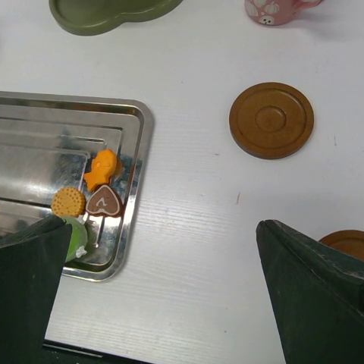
Is the brown heart at (105, 200) more than 10 centimeters wide, edge to edge?
1. No
2. Yes
1.
